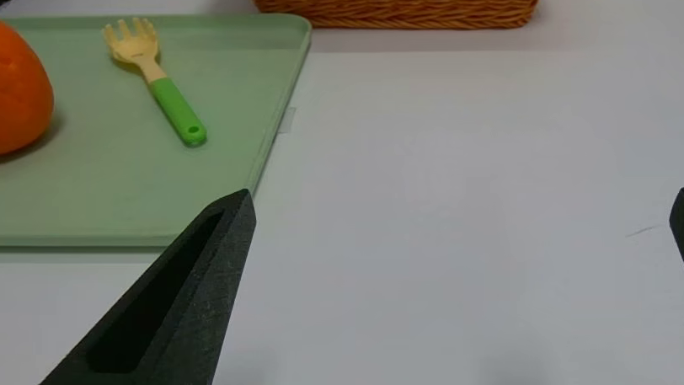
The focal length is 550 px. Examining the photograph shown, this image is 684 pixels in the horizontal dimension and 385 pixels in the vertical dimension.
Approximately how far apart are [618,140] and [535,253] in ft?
0.38

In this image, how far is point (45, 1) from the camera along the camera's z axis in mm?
564

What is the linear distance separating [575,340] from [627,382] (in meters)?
0.03

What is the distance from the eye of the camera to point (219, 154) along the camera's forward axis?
331 millimetres

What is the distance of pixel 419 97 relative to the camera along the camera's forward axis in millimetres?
369

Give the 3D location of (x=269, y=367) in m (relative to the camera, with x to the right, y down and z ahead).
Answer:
(-0.028, 0.069, 0.215)

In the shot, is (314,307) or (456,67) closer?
(314,307)

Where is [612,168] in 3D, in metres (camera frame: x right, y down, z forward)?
(0.152, -0.014, 0.291)

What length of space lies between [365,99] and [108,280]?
193 mm

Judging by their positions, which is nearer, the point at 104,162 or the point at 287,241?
the point at 287,241

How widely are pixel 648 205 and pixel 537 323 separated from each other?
10.3cm

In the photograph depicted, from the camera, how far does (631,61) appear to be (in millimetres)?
387

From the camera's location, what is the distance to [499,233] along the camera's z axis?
0.26m

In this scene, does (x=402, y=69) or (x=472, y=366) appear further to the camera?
(x=402, y=69)

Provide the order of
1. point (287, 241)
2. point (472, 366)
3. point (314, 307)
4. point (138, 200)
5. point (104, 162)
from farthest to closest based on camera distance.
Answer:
point (104, 162) → point (138, 200) → point (287, 241) → point (314, 307) → point (472, 366)

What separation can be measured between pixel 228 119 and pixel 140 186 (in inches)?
2.91

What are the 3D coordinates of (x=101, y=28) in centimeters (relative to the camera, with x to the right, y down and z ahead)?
(-19.6, -13.5, 48.9)

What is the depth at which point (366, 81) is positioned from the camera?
15.50 inches

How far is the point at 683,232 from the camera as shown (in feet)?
0.34

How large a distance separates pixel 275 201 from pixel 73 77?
0.22 metres

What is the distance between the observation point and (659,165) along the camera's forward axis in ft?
0.95

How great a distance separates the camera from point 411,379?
0.667 ft

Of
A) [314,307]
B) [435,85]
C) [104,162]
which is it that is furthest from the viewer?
[435,85]
